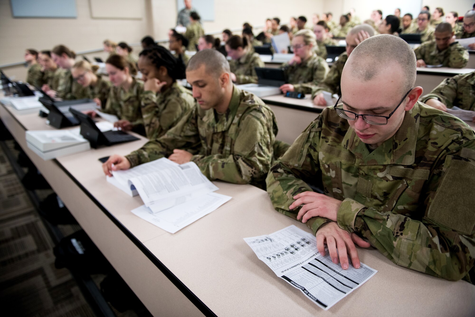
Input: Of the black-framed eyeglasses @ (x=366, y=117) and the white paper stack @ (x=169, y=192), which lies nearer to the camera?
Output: Of the black-framed eyeglasses @ (x=366, y=117) and the white paper stack @ (x=169, y=192), the shallower in depth is the black-framed eyeglasses.
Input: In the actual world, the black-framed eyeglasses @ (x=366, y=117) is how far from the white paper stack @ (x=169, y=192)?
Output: Straight-line distance, the black-framed eyeglasses @ (x=366, y=117) to the white paper stack @ (x=169, y=192): 602 mm.
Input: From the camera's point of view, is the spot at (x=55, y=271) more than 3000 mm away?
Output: No
